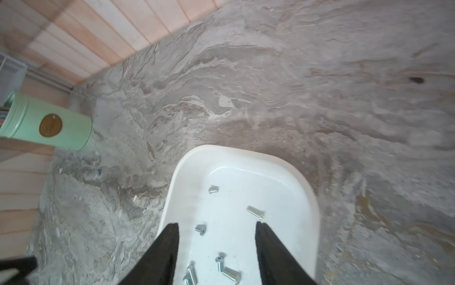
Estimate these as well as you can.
Find the gripper displacement, left-right and up-down in the camera view, that aligns it with the screw at 220,260. Answer: right: 0.2 cm, down: 14.5 cm
how much further does the gripper need to advance to be level with the screw at 220,260 Answer: 6.3 cm
